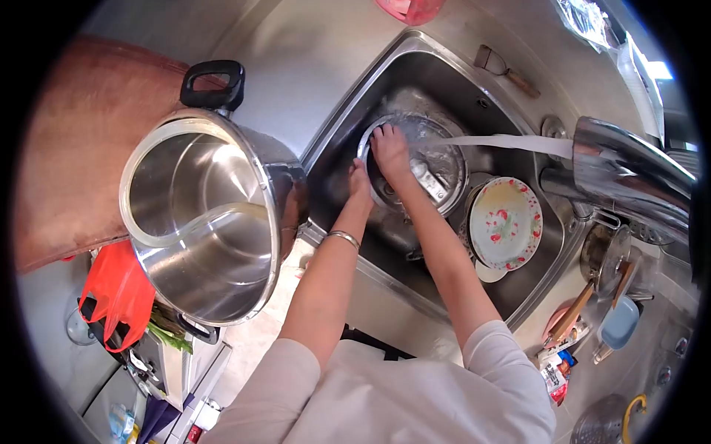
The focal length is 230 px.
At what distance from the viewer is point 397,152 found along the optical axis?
0.419 metres

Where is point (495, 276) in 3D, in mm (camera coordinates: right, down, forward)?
(363, 121, 530)

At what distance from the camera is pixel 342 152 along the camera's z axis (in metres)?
0.475

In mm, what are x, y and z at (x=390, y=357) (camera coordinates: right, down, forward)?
(64, 273, 437)

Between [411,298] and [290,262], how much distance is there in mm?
229

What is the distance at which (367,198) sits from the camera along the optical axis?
407 mm

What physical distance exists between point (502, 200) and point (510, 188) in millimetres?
34

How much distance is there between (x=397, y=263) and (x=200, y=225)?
0.397m

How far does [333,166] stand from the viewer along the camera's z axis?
0.484m

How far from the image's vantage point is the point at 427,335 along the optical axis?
0.425 m

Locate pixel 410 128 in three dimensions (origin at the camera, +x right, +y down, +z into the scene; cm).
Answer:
(11.3, -24.0, 48.2)

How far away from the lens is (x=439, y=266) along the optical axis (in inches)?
13.21

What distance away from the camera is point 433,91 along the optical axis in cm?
40.4

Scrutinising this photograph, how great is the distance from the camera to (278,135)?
0.307 meters

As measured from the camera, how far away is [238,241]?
34.0 centimetres
